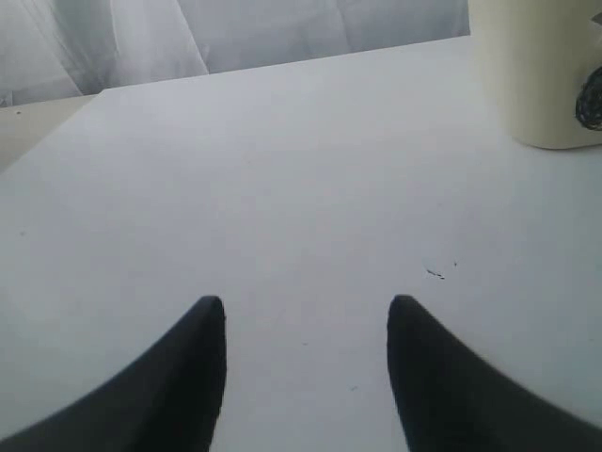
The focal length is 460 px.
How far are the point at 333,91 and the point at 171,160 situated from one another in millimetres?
230

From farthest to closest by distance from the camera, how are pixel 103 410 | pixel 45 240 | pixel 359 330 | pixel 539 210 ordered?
pixel 45 240 → pixel 539 210 → pixel 359 330 → pixel 103 410

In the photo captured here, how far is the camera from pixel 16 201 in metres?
0.544

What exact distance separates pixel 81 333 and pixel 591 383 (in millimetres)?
315

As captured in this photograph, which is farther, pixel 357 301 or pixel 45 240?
pixel 45 240

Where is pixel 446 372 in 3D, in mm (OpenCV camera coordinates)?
(25, 29, 81)

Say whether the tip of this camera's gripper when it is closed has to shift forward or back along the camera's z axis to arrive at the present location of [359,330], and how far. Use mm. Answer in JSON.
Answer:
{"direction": "forward", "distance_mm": 162}

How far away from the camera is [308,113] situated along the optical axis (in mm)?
575

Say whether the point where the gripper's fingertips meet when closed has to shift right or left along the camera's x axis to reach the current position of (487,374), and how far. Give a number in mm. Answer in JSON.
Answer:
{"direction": "right", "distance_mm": 31}

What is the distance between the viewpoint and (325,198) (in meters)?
0.409

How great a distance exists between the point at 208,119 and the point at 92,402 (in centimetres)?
58.9

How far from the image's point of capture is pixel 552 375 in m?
0.233

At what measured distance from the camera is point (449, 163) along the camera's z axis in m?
0.412

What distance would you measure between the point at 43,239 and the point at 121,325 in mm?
183

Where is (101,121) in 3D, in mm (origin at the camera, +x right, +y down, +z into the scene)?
(-310, -131, 729)

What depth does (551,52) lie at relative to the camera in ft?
1.100

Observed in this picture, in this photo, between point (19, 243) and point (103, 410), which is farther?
point (19, 243)

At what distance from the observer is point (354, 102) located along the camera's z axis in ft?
1.885

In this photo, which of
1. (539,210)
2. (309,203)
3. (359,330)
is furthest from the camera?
(309,203)

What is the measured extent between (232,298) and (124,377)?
251 millimetres

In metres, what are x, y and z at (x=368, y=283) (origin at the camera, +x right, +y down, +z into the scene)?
(0.046, 0.053, 0.312)

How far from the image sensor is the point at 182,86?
791 mm

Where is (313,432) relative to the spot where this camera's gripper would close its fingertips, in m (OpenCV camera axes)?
(0.006, 0.083, 0.116)

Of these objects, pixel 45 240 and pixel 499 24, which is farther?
pixel 45 240

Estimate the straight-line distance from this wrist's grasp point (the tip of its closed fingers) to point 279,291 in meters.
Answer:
0.208

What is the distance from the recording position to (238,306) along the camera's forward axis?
1.053 ft

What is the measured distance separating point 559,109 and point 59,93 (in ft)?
2.763
